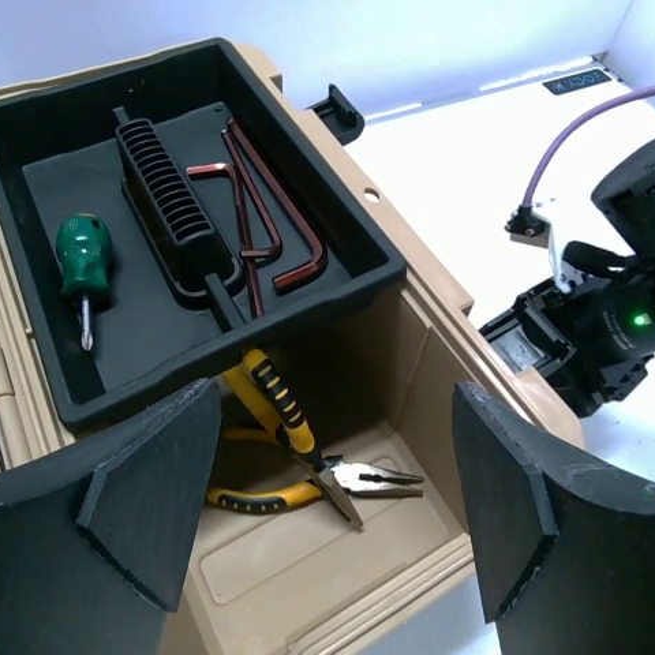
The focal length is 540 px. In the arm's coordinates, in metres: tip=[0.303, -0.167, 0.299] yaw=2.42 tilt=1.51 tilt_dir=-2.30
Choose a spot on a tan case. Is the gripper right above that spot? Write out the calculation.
Tan case: at (288, 583)
Where the gripper would land: (311, 589)
Gap right in the picture: about -0.016 m
Gap up in the picture: about 0.003 m
Picture right, in the arm's axes = (cos(yaw), sin(yaw)) = (cos(2.42), sin(2.42)) = (-0.751, 0.661)
Picture up, in the arm's axes = (-sin(yaw), cos(yaw)) = (-0.661, -0.751)
Move = gap right * picture right + gap up * picture up = -0.016 * (-0.751, 0.661) + 0.003 * (-0.661, -0.751) = (0.010, -0.013) m
New position = tip + move = (0.303, -0.167) + (0.010, -0.013) = (0.313, -0.180) m
Length of the move = sqrt(0.010^2 + (-0.013)^2) = 0.016 m
Lined up (within 0.02 m)? 0.016 < 0.02, so yes
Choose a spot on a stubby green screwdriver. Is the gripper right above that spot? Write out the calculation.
Stubby green screwdriver: at (82, 246)
Where the gripper would land: (311, 589)
Gap right in the picture: about -0.159 m
Gap up in the picture: about 0.170 m
Picture right, in the arm's axes = (cos(yaw), sin(yaw)) = (cos(2.42), sin(2.42)) = (-0.751, 0.661)
Picture up, in the arm's axes = (-sin(yaw), cos(yaw)) = (-0.661, -0.751)
Move = gap right * picture right + gap up * picture up = -0.159 * (-0.751, 0.661) + 0.170 * (-0.661, -0.751) = (0.007, -0.233) m
New position = tip + move = (0.303, -0.167) + (0.007, -0.233) = (0.310, -0.400) m
Length of the move = sqrt(0.007^2 + (-0.233)^2) = 0.233 m
Lined up (within 0.02 m)? 0.233 >= 0.02, so no
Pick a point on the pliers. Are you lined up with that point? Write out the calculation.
Pliers: at (365, 481)
Where the gripper would land: (311, 589)
Gap right in the picture: about 0.037 m
Gap up in the picture: about 0.076 m
Picture right, in the arm's axes = (cos(yaw), sin(yaw)) = (cos(2.42), sin(2.42)) = (-0.751, 0.661)
Picture up, in the arm's axes = (-sin(yaw), cos(yaw)) = (-0.661, -0.751)
Move = gap right * picture right + gap up * picture up = 0.037 * (-0.751, 0.661) + 0.076 * (-0.661, -0.751) = (-0.078, -0.033) m
New position = tip + move = (0.303, -0.167) + (-0.078, -0.033) = (0.225, -0.200) m
Length of the move = sqrt((-0.078)^2 + (-0.033)^2) = 0.085 m
Lined up (within 0.02 m)? 0.085 >= 0.02, so no
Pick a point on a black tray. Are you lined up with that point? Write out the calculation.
Black tray: at (45, 146)
Where the gripper would land: (311, 589)
Gap right in the picture: about -0.226 m
Gap up in the picture: about 0.285 m
Picture right, in the arm's axes = (cos(yaw), sin(yaw)) = (cos(2.42), sin(2.42)) = (-0.751, 0.661)
Picture up, in the arm's axes = (-sin(yaw), cos(yaw)) = (-0.661, -0.751)
Move = gap right * picture right + gap up * picture up = -0.226 * (-0.751, 0.661) + 0.285 * (-0.661, -0.751) = (-0.019, -0.363) m
New position = tip + move = (0.303, -0.167) + (-0.019, -0.363) = (0.284, -0.530) m
Length of the move = sqrt((-0.019)^2 + (-0.363)^2) = 0.363 m
Lined up (within 0.02 m)? 0.363 >= 0.02, so no
